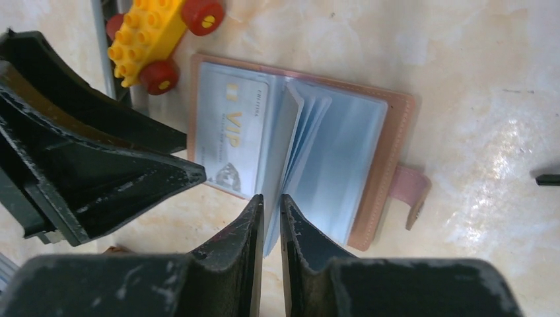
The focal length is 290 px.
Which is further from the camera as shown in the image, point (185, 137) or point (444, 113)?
point (185, 137)

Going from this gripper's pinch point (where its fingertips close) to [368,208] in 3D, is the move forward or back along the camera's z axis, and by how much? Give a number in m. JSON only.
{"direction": "forward", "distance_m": 0.035}

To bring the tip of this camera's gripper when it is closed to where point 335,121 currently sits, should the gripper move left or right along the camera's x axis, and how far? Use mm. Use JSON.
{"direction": "right", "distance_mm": 36}

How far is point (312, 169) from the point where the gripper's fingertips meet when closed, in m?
0.042

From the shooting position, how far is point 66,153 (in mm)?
148

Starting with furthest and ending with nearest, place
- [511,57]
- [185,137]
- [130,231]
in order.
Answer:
[130,231]
[185,137]
[511,57]

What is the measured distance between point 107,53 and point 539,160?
0.301 metres

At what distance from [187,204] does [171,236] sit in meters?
0.052

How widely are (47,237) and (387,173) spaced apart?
0.653 ft

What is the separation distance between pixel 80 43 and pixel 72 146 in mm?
192

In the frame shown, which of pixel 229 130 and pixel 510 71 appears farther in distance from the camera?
pixel 229 130

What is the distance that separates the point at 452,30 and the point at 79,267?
17.6cm

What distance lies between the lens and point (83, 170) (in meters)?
0.157

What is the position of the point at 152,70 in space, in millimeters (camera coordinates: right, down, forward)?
(-96, -67, 213)

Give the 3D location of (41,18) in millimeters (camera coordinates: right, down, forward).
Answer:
(-252, -149, 298)

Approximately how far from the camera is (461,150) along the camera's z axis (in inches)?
6.16

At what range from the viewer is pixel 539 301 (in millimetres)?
159

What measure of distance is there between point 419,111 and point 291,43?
0.089m

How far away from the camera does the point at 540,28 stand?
130 millimetres

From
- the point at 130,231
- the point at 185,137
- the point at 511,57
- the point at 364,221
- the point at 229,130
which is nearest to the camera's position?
the point at 511,57

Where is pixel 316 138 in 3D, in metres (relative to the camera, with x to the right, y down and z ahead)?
(0.022, -0.013, 0.174)

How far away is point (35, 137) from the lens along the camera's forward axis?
0.133m

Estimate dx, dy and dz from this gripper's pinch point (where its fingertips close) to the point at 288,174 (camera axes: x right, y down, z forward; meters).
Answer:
(0.009, -0.012, 0.020)

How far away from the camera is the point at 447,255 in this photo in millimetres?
175

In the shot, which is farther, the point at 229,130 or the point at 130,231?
the point at 130,231

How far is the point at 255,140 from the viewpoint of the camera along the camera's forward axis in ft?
0.664

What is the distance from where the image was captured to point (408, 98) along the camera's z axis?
16.1 centimetres
